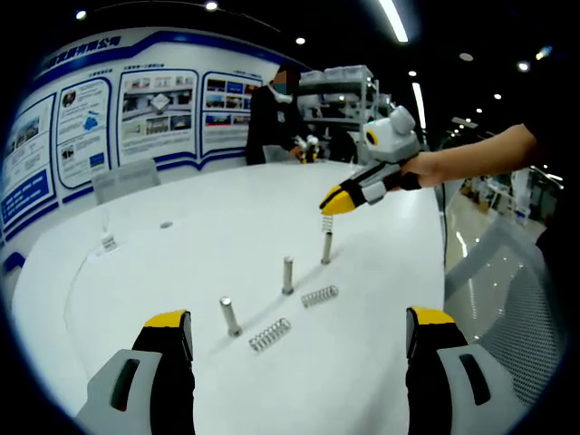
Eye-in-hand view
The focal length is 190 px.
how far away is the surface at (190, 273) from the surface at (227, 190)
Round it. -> 0.49 metres or so.
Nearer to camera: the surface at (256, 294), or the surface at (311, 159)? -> That would be the surface at (256, 294).
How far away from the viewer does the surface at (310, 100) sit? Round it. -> Approximately 3.05 metres.
